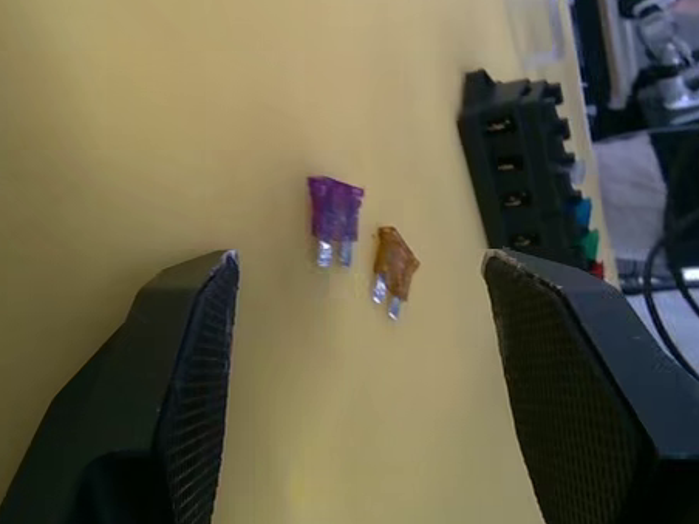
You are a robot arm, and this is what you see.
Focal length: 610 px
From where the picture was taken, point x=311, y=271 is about 12 centimetres away.
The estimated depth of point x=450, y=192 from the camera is 21 centimetres.
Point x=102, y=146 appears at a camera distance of 8 centimetres.
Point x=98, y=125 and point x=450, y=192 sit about 15 centimetres from each other.
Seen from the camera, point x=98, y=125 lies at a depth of 8 centimetres.
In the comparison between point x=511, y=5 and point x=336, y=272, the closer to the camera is point x=336, y=272.
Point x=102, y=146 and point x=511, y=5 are 30 centimetres apart.
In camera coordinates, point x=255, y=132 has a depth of 11 centimetres.
